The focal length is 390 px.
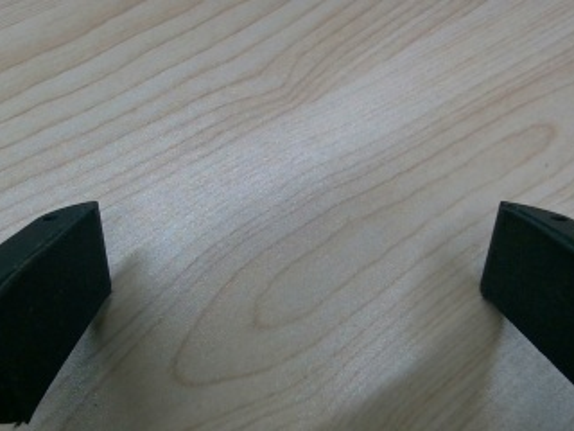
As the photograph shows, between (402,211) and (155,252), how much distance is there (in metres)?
0.07

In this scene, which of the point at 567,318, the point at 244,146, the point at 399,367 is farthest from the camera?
the point at 244,146

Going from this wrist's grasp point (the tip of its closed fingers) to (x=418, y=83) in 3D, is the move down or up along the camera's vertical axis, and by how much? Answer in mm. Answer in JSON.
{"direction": "up", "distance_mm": 44}

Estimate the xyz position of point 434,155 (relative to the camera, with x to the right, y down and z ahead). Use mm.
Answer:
(42, -17, 115)

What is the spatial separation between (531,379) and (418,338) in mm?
26

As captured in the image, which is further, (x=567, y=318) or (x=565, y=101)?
(x=565, y=101)

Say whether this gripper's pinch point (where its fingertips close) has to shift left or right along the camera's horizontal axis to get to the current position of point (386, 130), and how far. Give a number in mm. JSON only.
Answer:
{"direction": "right", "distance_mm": 27}

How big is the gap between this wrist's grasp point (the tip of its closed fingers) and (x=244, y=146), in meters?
0.03

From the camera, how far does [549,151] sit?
0.12 m

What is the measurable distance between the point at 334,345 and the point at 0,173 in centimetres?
10.2

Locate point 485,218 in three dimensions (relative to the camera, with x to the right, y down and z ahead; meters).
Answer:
(0.053, 0.001, 0.108)

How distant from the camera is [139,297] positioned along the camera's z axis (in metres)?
0.09

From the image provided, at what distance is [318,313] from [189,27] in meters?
0.10

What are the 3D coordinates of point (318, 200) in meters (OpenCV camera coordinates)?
(0.008, -0.004, 0.107)

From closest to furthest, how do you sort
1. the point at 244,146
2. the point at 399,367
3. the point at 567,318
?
the point at 567,318, the point at 399,367, the point at 244,146

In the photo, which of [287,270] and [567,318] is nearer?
[567,318]

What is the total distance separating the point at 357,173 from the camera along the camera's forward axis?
11.1 cm

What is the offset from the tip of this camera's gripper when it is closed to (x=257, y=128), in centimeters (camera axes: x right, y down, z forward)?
(-1.1, -2.8, 0.3)

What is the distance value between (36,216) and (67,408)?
4.8 cm

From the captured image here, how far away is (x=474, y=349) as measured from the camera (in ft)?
0.31

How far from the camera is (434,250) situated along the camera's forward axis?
103 mm

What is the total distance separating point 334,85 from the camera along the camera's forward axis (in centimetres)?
12.3

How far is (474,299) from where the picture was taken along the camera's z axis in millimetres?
99

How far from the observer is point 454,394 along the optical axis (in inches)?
3.54

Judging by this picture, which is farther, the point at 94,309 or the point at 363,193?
the point at 363,193

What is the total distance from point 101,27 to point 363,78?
89 millimetres

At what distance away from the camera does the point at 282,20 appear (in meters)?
0.13
